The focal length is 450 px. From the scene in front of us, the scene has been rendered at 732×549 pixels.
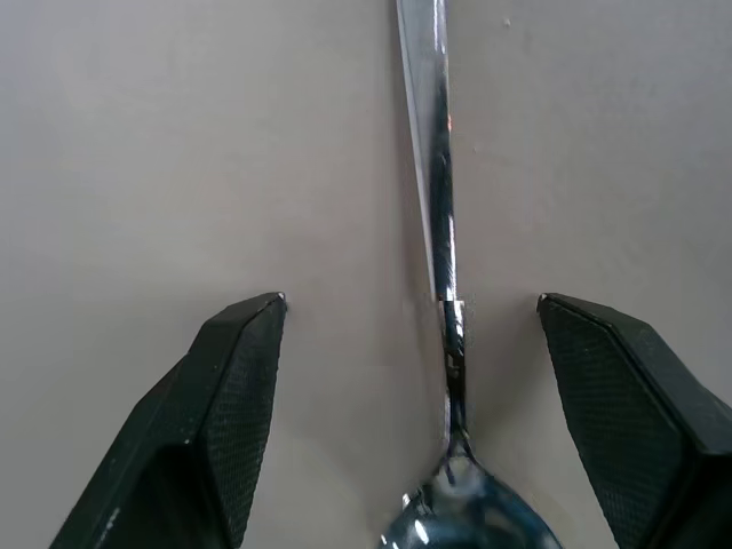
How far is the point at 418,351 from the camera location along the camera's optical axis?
10.6 cm

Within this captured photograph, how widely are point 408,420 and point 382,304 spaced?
0.096 feet

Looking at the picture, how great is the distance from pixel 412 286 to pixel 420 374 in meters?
0.021

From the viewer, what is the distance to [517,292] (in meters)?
0.110

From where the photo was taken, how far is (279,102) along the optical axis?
0.098m

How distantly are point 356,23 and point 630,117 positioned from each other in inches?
2.41

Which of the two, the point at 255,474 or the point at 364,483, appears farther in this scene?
the point at 364,483

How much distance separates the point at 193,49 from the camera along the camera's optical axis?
9.7 cm

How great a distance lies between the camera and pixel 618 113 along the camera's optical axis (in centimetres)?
9.6

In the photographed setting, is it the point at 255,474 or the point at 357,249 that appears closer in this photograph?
the point at 255,474

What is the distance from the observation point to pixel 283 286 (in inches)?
4.09

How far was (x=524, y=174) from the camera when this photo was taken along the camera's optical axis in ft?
0.321

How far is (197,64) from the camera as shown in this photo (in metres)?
0.097

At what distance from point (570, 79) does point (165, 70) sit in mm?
86

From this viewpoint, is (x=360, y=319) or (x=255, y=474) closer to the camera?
(x=255, y=474)

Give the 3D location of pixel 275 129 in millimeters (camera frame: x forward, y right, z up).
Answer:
(99, -20, 32)

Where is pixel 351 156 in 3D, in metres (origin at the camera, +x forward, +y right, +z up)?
(0.100, -0.003, 0.027)
